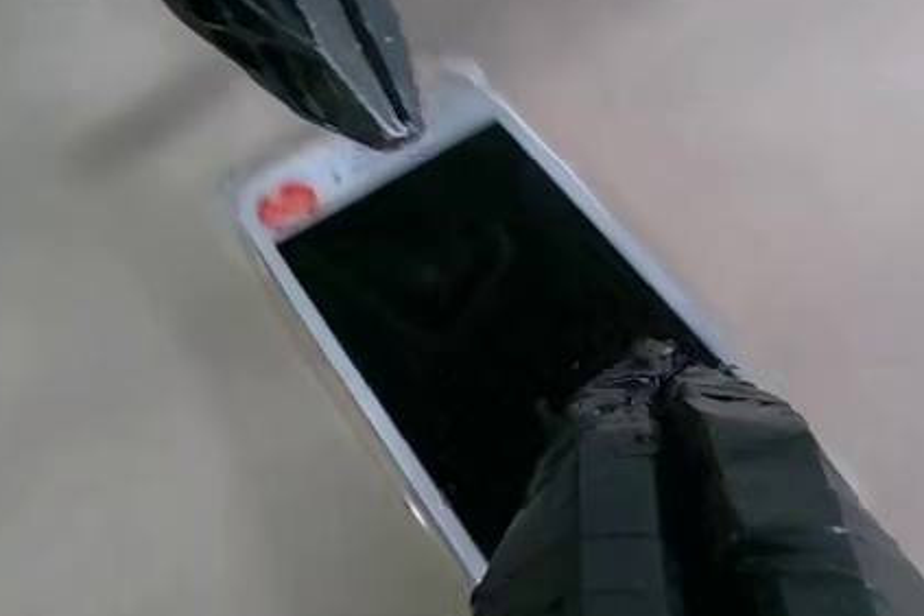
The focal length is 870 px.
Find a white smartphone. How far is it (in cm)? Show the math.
Pixel: (459, 285)
Edges: (346, 392), (591, 195)
Span in pixels = sqrt((591 - 346)^2 + (392 - 195)^2) = 314 px
Physical span ≈ 6.0 cm
Depth = focal length * physical span / span in pixels = 870 * 6.0 / 314 = 16.6 cm
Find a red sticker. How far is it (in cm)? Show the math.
Pixel: (295, 202)
Edges: (259, 213), (314, 192)
Span in pixels = sqrt((314 - 259)^2 + (213 - 192)^2) = 59 px
Physical span ≈ 1.1 cm
Depth = focal length * physical span / span in pixels = 870 * 1.1 / 59 = 16.2 cm
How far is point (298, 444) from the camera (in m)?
0.152
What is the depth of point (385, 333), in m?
0.156
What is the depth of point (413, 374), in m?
0.153
